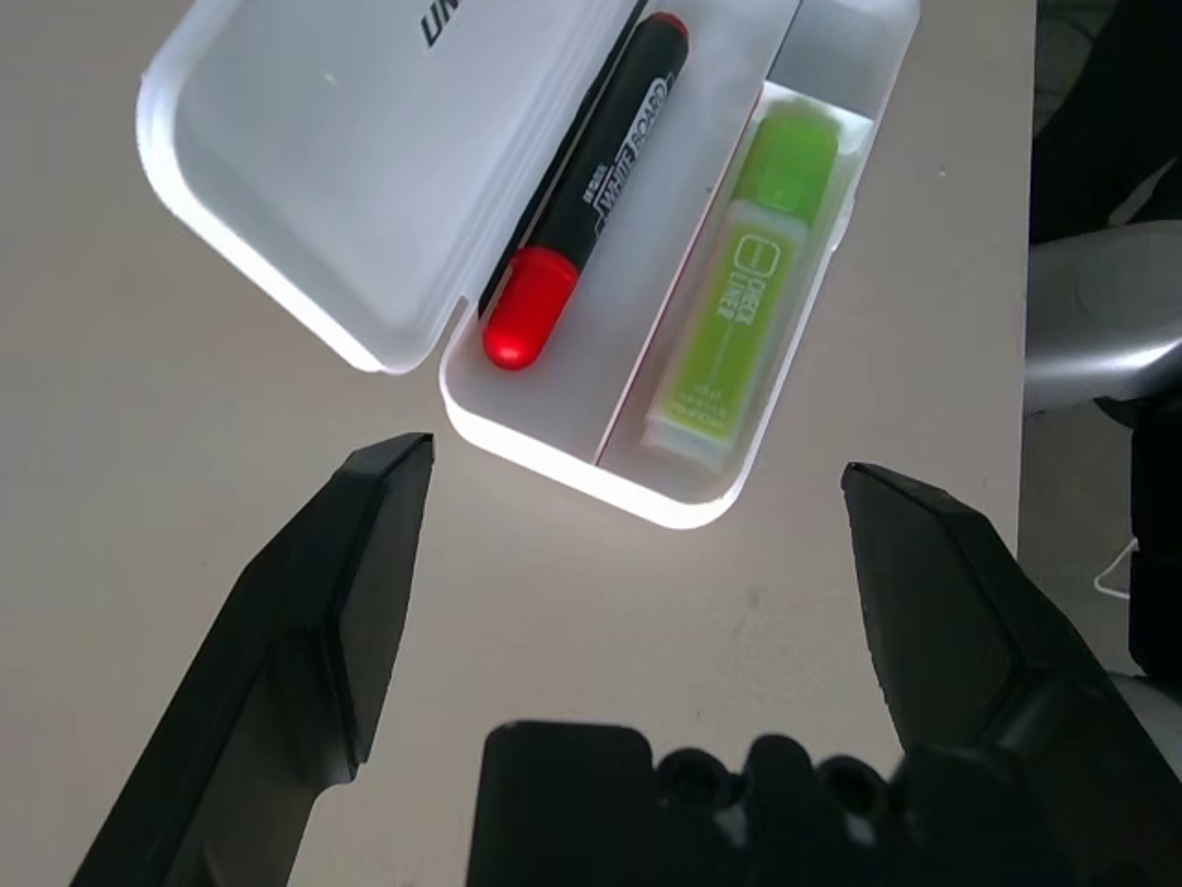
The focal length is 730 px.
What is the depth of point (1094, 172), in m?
0.88
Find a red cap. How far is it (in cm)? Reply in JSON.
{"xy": [543, 281], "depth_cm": 19.9}
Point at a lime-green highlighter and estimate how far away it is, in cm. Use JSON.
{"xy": [752, 291], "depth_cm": 20.4}
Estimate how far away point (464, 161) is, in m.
0.19
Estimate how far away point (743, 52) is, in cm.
23.8
